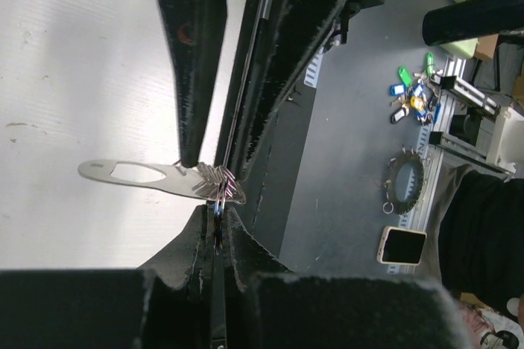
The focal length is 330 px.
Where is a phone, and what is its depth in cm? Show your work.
Location: (401, 246)
Endpoints: (398, 264), (405, 229)
Apparent size = √((405 − 398)² + (264 − 229)²) = 36 px
True size ≈ 8.0 cm
Depth = focal length × true size / apparent size = 330 × 8.0 / 36 = 73.3 cm
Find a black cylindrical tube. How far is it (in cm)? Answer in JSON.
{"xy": [500, 12], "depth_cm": 55.9}
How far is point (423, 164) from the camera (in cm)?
72.4
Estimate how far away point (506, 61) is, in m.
2.826
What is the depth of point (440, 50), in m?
0.695
